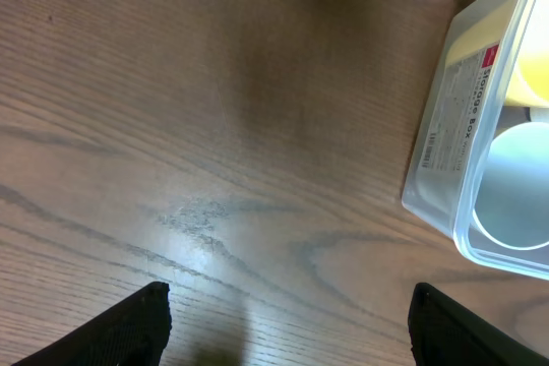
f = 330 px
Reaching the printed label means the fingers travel 10.8 centimetres right, 1.8 centimetres up and 13.3 centimetres forward.
